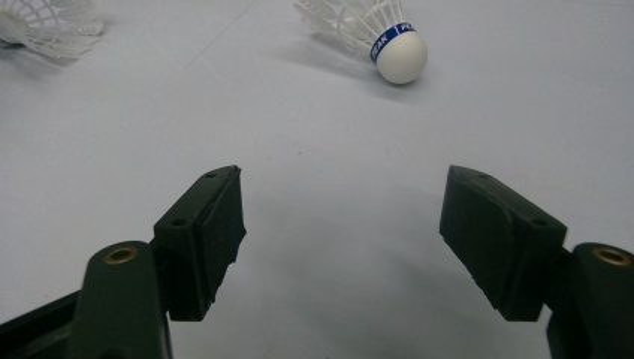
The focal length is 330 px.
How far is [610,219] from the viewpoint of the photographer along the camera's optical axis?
0.400ft

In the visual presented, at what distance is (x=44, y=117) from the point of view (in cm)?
18.8

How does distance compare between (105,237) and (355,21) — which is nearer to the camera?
(105,237)

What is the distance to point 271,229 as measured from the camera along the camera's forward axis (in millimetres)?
131

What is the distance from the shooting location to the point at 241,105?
0.177 meters

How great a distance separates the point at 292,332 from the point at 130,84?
177mm

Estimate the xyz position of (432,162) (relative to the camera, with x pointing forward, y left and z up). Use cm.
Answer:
(14.4, -5.2, 0.8)

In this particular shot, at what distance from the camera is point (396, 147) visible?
0.494 ft

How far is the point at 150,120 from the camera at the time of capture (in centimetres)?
17.7

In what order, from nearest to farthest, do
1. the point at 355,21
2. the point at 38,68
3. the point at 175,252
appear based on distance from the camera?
the point at 175,252 → the point at 355,21 → the point at 38,68

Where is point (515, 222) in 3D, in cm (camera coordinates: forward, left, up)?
(6.9, -4.2, -0.9)

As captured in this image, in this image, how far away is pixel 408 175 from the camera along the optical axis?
0.141 metres

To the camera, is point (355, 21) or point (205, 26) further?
point (205, 26)

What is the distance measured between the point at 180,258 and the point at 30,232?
0.124 meters

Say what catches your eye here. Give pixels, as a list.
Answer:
- blue band [389, 36]

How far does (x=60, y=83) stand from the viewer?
0.681 ft

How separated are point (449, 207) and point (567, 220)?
66 millimetres

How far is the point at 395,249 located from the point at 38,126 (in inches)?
8.10
